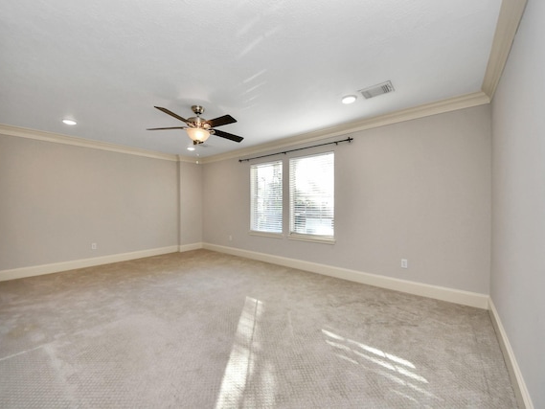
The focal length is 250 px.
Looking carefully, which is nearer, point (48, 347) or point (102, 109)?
point (48, 347)

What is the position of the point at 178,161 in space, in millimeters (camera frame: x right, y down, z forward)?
(-2370, -1083, 6176)

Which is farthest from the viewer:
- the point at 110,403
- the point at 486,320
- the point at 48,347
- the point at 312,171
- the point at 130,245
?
the point at 130,245

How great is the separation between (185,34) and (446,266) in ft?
12.1

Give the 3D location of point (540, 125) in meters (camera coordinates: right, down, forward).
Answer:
(1.42, -0.42, 1.33)

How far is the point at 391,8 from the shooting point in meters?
1.61

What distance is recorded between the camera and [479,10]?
64.5 inches

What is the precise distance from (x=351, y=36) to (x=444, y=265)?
9.31 ft

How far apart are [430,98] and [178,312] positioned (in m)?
3.86

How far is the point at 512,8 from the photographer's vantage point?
1.61 meters

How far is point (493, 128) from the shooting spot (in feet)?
8.83

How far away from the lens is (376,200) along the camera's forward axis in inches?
144

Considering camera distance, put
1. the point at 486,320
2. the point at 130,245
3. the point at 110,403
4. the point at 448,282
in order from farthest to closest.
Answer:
1. the point at 130,245
2. the point at 448,282
3. the point at 486,320
4. the point at 110,403

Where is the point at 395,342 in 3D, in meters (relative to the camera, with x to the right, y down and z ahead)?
(1.08, 1.22, 2.20)

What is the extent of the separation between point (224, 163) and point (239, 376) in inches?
195

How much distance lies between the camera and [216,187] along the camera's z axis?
628 centimetres

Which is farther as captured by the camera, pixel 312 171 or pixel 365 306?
pixel 312 171

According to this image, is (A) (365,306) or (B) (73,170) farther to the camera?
(B) (73,170)

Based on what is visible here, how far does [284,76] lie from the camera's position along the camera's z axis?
7.92 feet

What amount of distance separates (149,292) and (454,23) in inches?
166

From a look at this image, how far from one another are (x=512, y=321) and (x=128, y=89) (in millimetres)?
3998

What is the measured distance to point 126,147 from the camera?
520 centimetres

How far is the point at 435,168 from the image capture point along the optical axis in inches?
125
